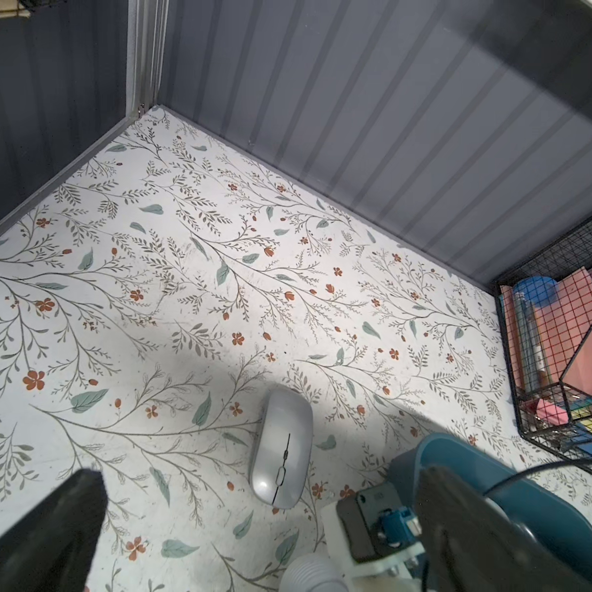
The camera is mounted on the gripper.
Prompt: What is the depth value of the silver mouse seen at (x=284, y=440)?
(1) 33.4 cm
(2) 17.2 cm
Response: (1) 33.4 cm

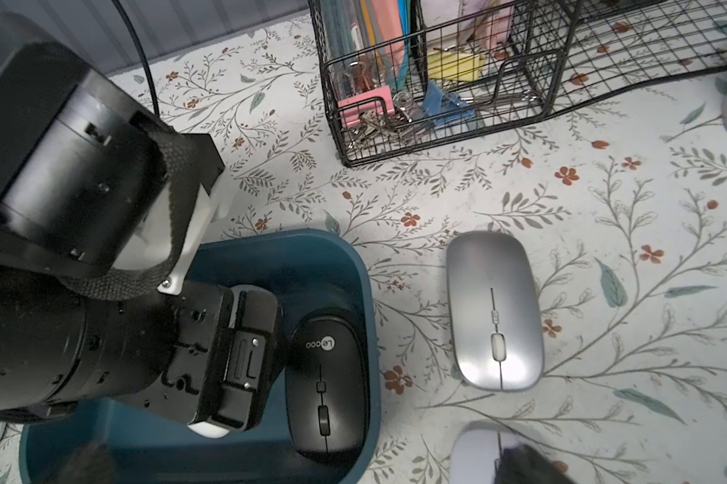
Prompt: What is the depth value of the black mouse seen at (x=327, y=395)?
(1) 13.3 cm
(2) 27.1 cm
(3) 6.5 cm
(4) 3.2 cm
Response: (2) 27.1 cm

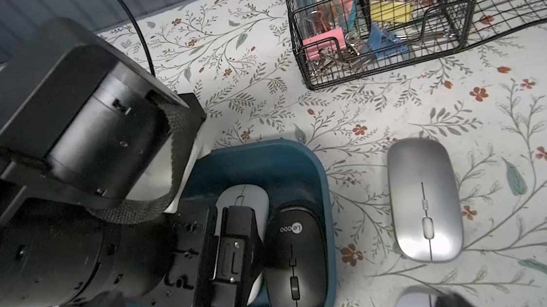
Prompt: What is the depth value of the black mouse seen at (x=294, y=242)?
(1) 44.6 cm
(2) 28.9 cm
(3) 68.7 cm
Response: (2) 28.9 cm

